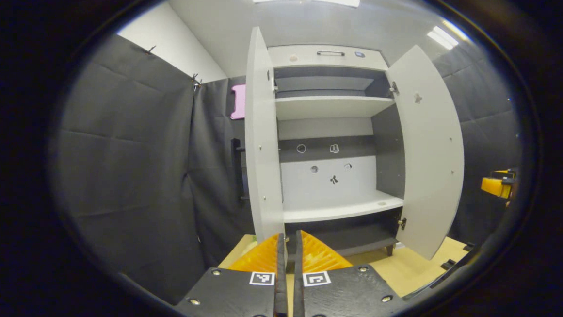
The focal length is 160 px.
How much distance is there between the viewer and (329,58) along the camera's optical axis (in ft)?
1.64

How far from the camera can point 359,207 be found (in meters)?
0.56

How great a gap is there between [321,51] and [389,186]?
77.7 centimetres

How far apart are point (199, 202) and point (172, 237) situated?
0.42m

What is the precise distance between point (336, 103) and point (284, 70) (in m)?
0.26

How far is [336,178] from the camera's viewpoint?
2.545 feet

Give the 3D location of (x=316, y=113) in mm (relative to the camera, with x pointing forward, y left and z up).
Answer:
(681, -164, 238)

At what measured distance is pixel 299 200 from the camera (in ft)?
2.63

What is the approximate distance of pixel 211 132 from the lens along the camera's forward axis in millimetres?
935

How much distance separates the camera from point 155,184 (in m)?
0.80

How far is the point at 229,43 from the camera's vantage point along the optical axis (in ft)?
5.79

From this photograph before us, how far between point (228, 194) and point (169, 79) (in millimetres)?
1239

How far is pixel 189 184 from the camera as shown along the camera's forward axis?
3.013 feet

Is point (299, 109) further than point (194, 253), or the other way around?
point (194, 253)

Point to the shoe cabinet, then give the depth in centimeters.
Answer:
(329, 58), 50.0 centimeters

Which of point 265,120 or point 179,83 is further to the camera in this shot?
point 179,83

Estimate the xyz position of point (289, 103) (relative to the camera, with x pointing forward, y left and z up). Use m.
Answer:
(0.542, -0.028, 0.233)

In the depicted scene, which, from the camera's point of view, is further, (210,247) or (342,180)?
(210,247)
